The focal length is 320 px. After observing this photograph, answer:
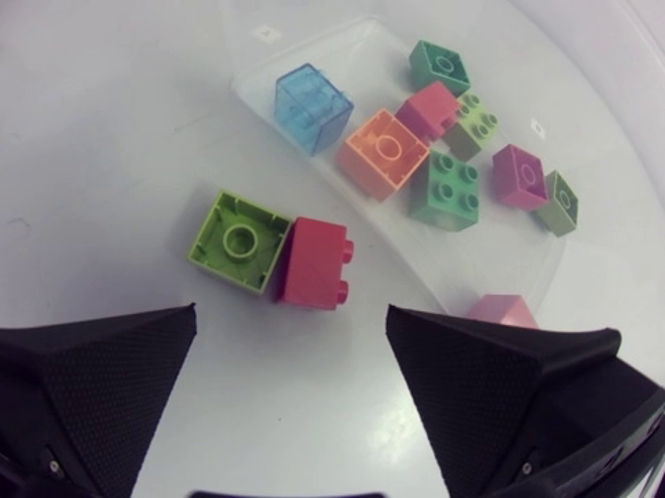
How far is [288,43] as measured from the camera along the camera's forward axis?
168mm

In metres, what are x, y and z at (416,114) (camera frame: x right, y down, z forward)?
(0.042, -0.064, 0.139)

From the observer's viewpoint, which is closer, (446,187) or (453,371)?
(453,371)

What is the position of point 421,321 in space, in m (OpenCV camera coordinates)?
(0.026, 0.021, 0.086)

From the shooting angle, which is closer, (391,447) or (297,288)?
(297,288)

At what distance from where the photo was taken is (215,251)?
4.71 inches

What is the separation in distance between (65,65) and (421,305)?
0.266 metres

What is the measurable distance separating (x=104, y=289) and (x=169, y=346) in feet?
0.210

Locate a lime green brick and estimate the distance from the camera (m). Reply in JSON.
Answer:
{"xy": [238, 242], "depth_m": 0.121}

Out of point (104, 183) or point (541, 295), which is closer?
point (104, 183)

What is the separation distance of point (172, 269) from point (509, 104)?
26.9cm

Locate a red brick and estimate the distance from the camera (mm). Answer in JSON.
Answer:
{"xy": [313, 260], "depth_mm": 111}

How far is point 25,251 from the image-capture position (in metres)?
0.103

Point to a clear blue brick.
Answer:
[313,107]

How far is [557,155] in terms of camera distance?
220 mm

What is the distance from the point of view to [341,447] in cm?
12.8

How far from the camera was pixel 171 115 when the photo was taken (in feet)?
0.454

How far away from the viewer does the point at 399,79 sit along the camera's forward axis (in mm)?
183

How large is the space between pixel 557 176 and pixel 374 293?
0.524 ft

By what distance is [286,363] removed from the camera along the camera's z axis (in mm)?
130
